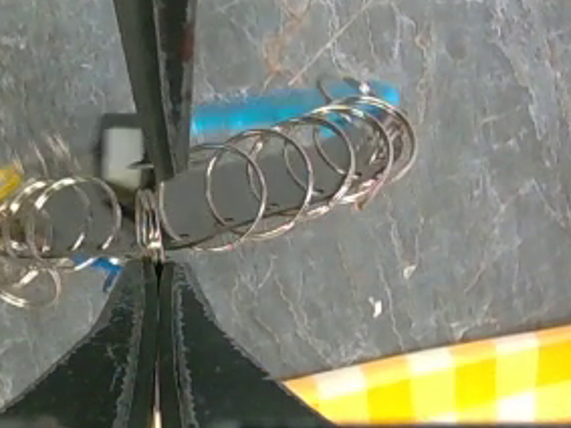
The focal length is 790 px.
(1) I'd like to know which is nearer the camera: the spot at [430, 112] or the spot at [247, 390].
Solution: The spot at [247, 390] is closest.
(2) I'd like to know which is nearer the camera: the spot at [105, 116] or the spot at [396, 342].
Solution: The spot at [105, 116] is closest.
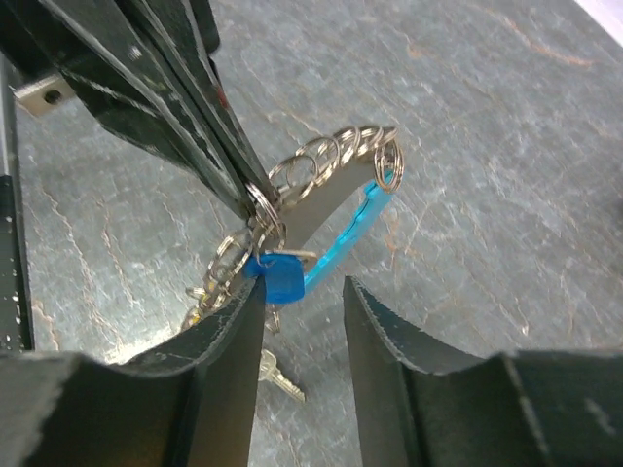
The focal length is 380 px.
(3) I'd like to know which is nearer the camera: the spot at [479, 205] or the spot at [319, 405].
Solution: The spot at [319, 405] is closest.
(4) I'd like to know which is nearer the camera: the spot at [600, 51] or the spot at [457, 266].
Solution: The spot at [457, 266] is closest.
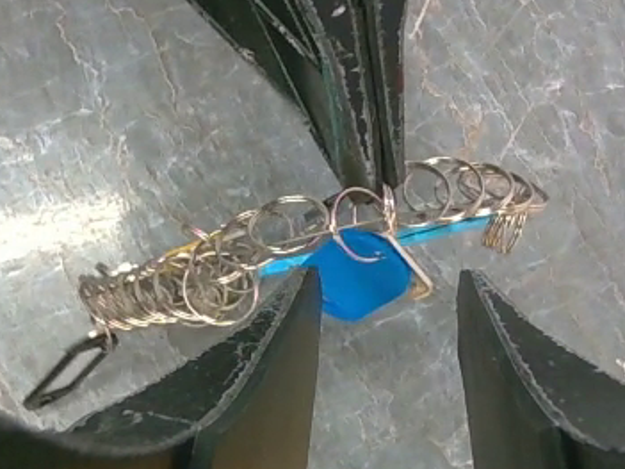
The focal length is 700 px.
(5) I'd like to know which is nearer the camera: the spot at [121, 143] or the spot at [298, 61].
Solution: The spot at [298, 61] is closest.
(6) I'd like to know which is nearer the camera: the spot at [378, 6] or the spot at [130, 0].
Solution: The spot at [378, 6] is closest.
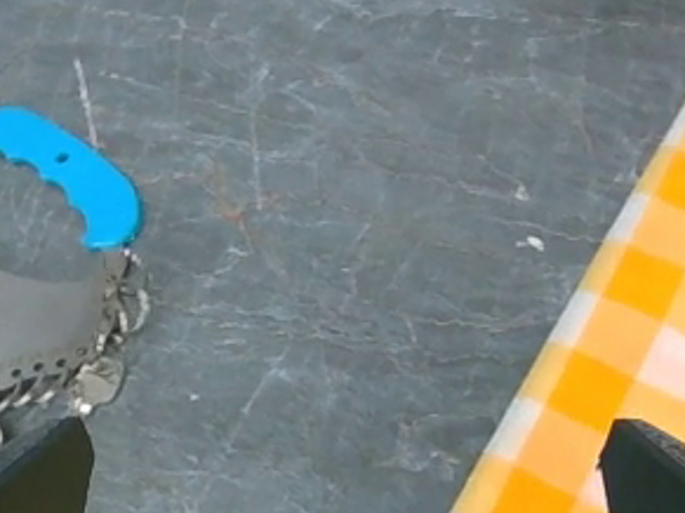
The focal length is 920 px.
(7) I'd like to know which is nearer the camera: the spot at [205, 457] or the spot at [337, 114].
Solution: The spot at [205, 457] is closest.
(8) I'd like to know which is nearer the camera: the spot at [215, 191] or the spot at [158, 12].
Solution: The spot at [215, 191] is closest.
